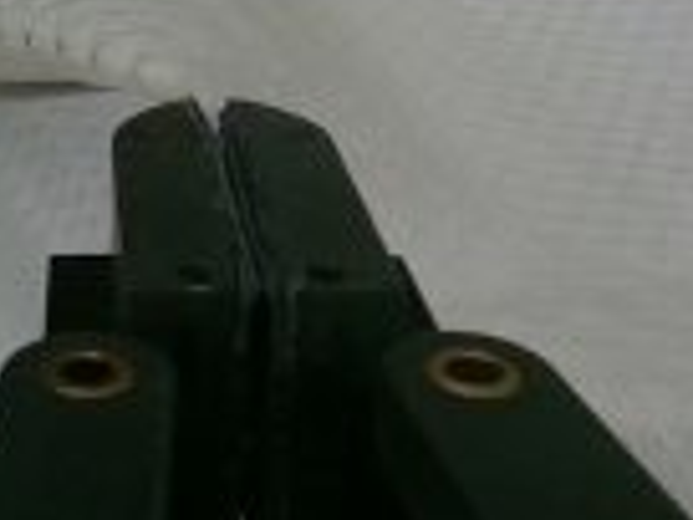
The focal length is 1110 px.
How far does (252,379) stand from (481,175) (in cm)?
16.1

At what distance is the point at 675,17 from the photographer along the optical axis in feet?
0.83

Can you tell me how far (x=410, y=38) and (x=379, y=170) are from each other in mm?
36

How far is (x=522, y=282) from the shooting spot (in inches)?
9.08

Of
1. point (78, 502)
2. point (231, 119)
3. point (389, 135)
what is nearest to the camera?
point (78, 502)

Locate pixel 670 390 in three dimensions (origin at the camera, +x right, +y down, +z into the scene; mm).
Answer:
(57, 23, 222)

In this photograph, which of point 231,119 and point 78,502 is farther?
point 231,119

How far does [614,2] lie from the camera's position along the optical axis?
0.833ft

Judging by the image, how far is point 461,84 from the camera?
9.77 inches

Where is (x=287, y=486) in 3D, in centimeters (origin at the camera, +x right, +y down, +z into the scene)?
(-0.5, 1.6, 8.3)

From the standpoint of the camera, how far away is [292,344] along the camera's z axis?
3.19 inches

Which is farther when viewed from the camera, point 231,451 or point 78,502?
point 231,451

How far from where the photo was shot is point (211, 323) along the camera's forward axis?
8.1 centimetres

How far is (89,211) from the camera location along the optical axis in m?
0.24

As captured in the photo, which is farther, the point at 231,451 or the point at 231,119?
the point at 231,119

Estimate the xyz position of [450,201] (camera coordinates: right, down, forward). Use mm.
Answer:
(20, -12, 237)

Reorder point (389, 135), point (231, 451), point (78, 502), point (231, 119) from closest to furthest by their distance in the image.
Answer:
point (78, 502), point (231, 451), point (231, 119), point (389, 135)

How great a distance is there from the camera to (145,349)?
0.244 ft

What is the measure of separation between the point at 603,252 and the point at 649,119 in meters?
0.03

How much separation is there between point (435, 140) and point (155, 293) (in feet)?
0.56

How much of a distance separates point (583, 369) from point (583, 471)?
15.9 cm

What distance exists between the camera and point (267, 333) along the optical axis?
0.08 meters

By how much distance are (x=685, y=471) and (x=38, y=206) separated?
0.14 meters
